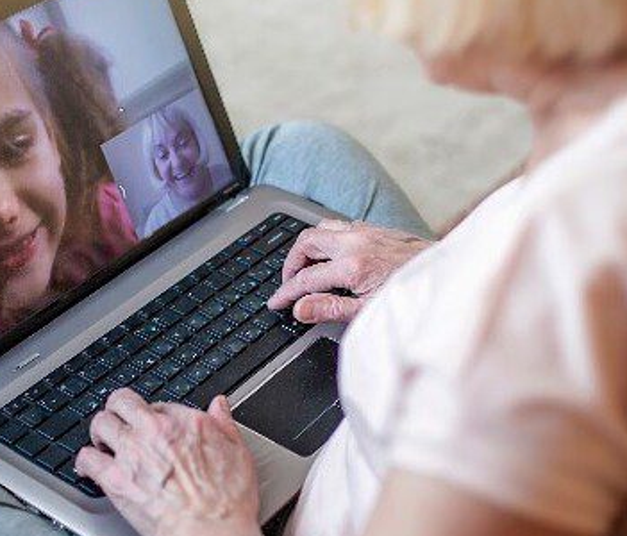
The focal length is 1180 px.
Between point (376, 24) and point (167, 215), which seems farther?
point (167, 215)

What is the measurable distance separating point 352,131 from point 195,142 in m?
0.97

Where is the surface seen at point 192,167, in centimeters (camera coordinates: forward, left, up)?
(121, 12, 10)

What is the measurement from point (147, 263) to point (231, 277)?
3.5 inches

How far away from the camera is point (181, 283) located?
1146 mm

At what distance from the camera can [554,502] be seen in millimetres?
547

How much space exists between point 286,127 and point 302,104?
3.07 feet

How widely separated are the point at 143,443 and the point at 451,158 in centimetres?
128

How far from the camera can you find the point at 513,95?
72cm

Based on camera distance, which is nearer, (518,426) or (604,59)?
(518,426)

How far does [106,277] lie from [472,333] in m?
0.65

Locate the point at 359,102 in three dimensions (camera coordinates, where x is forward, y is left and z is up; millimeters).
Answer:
(2236, -87, 311)

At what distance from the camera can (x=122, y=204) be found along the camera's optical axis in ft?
3.76

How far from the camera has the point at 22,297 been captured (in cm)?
107

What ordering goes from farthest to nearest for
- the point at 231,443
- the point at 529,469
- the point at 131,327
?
the point at 131,327 > the point at 231,443 > the point at 529,469

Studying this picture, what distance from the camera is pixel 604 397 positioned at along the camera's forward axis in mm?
548

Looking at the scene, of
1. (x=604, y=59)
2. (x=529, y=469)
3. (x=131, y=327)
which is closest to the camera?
(x=529, y=469)

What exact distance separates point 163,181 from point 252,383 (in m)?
0.25

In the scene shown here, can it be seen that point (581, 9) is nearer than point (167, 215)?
Yes

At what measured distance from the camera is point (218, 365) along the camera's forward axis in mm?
1055

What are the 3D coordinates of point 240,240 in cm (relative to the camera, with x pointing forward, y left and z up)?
(120, 7, 3)

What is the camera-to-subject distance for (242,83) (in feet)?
7.49

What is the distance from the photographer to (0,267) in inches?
41.5
